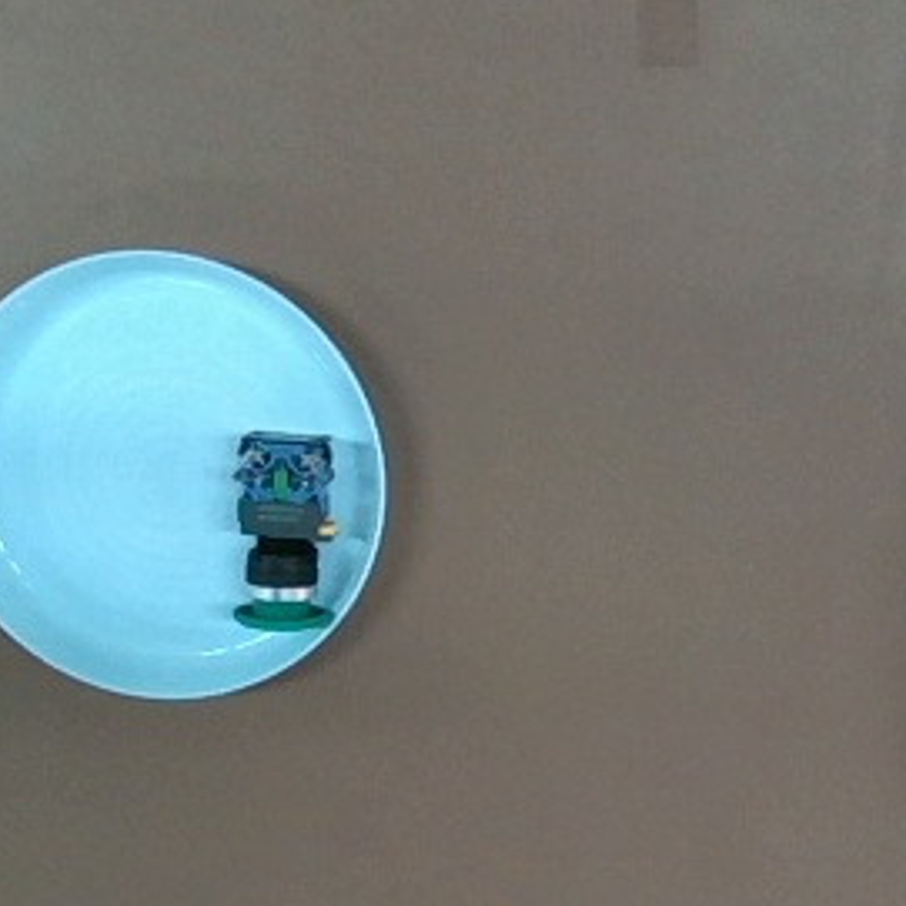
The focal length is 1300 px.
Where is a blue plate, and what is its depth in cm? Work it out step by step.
Location: (98, 399)
Edge pixels: (157, 252), (157, 697)
Size in pixels = 697 − 252 = 445 px
Real size ≈ 18.4 cm
Depth = focal length × real size / size in pixels = 1300 × 18.4 / 445 = 53.8 cm
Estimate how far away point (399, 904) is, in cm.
58.6
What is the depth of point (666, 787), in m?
0.573
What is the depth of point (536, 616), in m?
0.554
